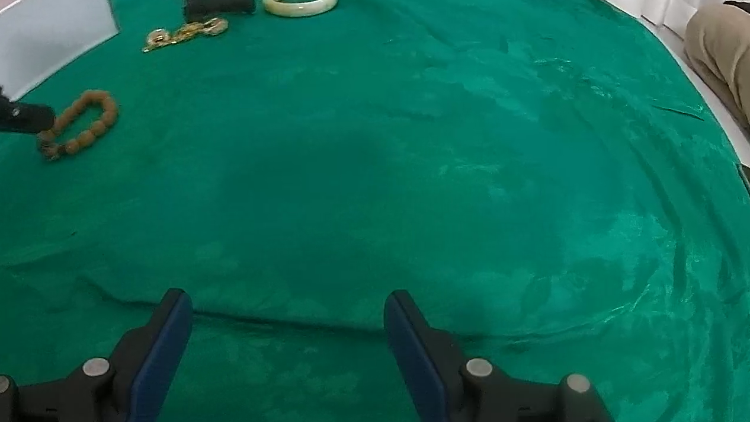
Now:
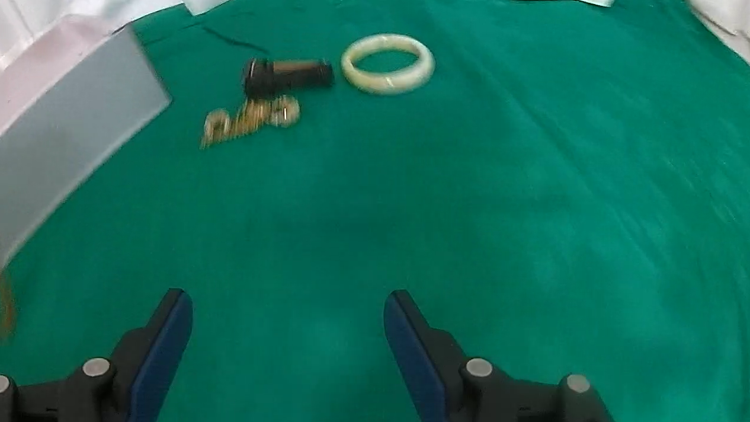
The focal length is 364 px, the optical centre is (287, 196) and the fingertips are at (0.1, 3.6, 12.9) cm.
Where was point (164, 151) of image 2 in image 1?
[111, 58]
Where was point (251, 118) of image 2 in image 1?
[187, 32]
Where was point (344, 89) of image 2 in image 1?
[263, 15]
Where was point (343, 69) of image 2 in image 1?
[264, 2]
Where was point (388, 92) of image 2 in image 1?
[299, 14]
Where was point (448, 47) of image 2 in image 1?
out of view
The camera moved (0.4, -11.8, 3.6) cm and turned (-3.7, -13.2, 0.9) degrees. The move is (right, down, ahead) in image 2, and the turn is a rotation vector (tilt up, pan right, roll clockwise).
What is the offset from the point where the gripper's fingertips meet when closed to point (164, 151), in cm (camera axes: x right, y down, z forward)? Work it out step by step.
In image 1: (111, 58)
Lens distortion: too large to triangulate
Depth ≈ 30.8 cm
Right of the camera ≈ -10.9 cm
Down from the camera ≈ -4.0 cm
Offset = (right, down, depth) − fingertips = (-10.9, -4.0, 30.8) − (0.1, 3.6, 12.9) = (-11.0, -7.6, 17.9) cm
Between the fingers? no
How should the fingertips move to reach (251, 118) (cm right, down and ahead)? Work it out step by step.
In image 1: (187, 32)
Lens distortion: too large to triangulate
Depth ≈ 29.4 cm
Right of the camera = (x − centre x) × depth / focal length = (251 − 287) × 29.4 / 364 = -2.9 cm
Down from the camera = (y − centre y) × depth / focal length = (118 − 196) × 29.4 / 364 = -6.3 cm
Offset = (right, down, depth) − fingertips = (-2.9, -6.3, 29.4) − (0.1, 3.6, 12.9) = (-3.0, -9.9, 16.5) cm
Between the fingers? no
